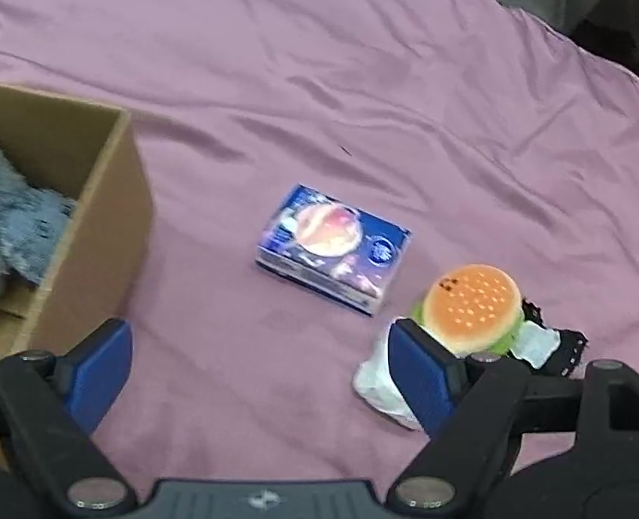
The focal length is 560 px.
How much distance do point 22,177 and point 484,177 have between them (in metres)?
0.272

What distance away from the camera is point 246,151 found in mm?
326

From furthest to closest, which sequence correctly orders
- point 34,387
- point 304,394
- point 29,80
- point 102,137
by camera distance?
point 29,80 → point 304,394 → point 102,137 → point 34,387

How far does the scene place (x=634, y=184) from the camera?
365 millimetres

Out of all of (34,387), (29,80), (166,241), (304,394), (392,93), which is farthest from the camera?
(392,93)

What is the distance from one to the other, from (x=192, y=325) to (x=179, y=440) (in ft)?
0.194

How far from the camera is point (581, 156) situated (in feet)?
1.223

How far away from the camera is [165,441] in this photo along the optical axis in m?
0.240

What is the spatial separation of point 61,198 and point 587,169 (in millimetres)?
344

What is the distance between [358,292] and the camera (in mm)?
277

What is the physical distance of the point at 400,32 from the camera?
409 millimetres

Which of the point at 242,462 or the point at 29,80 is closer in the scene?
the point at 242,462

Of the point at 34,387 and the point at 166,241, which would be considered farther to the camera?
the point at 166,241

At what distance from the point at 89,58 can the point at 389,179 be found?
0.219m

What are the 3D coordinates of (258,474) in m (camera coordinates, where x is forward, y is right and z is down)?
(0.239, -0.025, 0.098)

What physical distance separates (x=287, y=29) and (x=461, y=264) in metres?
0.211

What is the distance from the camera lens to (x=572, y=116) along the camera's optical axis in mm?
387

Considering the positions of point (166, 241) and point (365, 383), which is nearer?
point (365, 383)

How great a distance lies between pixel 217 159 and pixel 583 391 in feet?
0.879

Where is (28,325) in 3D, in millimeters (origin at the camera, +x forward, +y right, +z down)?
(165, -94, 24)

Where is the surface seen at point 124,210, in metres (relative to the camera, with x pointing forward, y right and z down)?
(0.231, -0.084, -0.020)

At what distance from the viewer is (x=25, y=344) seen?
6.38 inches

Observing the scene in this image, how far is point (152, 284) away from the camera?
27.8 cm
